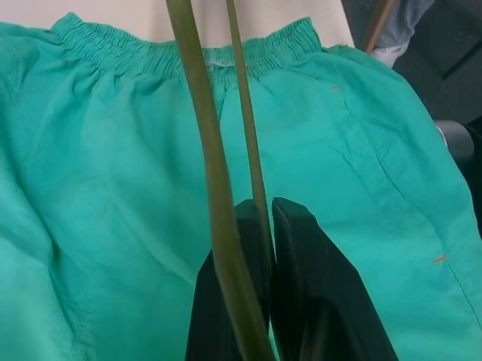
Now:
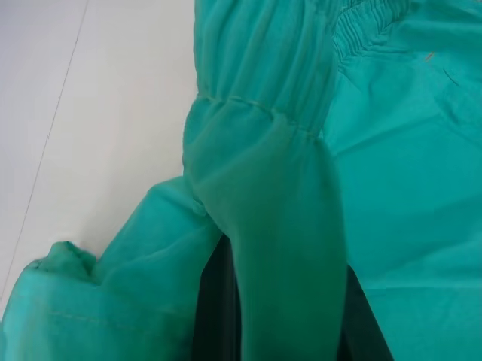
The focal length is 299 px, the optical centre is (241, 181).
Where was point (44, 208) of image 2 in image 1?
out of view
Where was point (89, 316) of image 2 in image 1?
out of view
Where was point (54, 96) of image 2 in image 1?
out of view
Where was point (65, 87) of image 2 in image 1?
out of view
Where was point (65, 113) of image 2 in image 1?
out of view
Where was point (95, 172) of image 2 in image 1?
out of view
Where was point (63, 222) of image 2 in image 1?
out of view
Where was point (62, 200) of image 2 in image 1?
out of view
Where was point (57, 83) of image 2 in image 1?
out of view
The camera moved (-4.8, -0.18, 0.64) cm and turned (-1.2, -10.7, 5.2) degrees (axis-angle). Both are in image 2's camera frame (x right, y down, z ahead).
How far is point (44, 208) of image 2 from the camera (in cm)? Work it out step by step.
Same point in image 1: out of view, so can't triangulate
Estimated depth ≈ 22.9 cm
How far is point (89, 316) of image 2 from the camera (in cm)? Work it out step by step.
Same point in image 1: out of view, so can't triangulate
Estimated depth ≈ 8.2 cm
